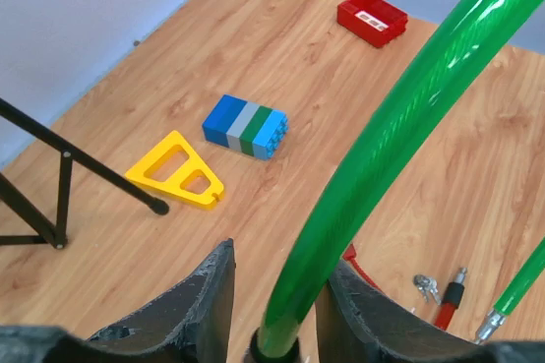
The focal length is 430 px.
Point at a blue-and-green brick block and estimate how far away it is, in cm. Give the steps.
Position in the image: (246, 127)
Opposite edges: (210, 115), (282, 139)
Span in pixels = sqrt((282 - 210)^2 + (139 - 115)^2) = 76 px
True span: about 10.4 cm
Depth = focal length * true span / span in pixels = 430 * 10.4 / 76 = 58.8 cm
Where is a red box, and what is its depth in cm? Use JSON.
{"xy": [371, 17], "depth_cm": 70.4}
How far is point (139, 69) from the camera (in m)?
0.69
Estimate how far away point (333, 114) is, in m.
0.61
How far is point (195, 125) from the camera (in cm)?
61.4
